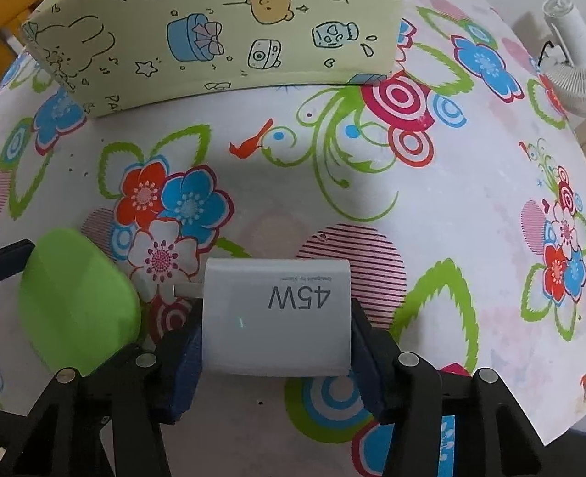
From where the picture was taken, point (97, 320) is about 105 millimeters away.
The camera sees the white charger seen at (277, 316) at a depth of 99 millimeters.
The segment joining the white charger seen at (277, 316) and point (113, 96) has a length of 162 millimeters.
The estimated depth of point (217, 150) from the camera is 145 millimeters.
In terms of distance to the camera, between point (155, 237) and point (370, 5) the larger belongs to point (155, 237).
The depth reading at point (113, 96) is 134 millimeters.
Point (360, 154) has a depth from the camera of 147 millimeters.
